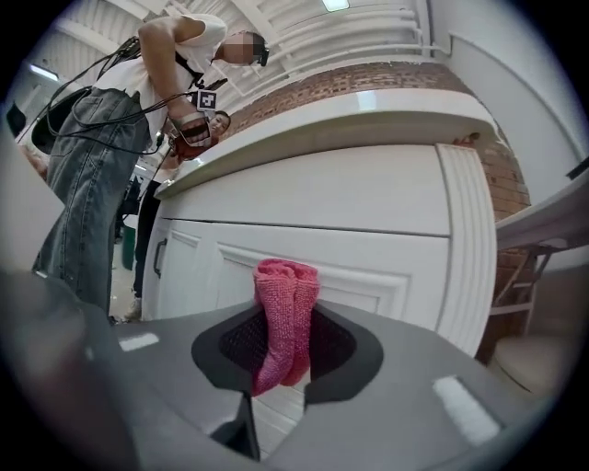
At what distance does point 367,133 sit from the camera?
0.11m

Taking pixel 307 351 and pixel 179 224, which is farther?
pixel 179 224

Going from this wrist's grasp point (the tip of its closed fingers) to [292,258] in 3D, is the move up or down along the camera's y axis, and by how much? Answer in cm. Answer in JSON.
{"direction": "up", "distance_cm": 2.8}

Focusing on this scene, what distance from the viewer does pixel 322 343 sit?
72mm

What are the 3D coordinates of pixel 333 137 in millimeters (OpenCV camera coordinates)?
(41, -100, 127)

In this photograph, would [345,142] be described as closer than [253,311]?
No

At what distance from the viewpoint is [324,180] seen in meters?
0.14

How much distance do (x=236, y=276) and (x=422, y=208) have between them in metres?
0.21

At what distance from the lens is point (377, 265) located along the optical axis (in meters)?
0.10

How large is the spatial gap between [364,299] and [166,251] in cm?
51.2

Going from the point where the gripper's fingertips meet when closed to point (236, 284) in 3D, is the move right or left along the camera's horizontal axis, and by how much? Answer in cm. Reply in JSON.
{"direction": "left", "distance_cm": 6.6}

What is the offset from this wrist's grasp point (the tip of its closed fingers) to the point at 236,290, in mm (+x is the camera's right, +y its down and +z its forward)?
(-68, 21, 56)

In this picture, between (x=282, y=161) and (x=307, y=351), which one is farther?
(x=282, y=161)

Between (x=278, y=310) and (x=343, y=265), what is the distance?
63mm

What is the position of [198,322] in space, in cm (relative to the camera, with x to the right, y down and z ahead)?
(-4.9, 4.6, 5.6)

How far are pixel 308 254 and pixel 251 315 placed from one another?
7.2cm

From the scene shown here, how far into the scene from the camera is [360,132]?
11.2 centimetres

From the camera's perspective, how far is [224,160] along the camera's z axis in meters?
0.20

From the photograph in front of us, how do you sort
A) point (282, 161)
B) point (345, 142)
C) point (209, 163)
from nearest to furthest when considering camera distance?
point (345, 142) → point (282, 161) → point (209, 163)

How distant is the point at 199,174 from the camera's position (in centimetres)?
25.1

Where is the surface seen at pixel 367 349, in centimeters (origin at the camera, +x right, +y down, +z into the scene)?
(3.0, 4.7, 4.2)

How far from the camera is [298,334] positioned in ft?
0.27

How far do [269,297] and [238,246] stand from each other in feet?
0.36

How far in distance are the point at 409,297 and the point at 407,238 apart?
45 mm

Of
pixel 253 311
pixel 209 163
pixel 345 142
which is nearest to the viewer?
pixel 253 311

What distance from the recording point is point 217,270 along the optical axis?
186mm

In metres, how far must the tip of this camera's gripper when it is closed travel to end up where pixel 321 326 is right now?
0.04
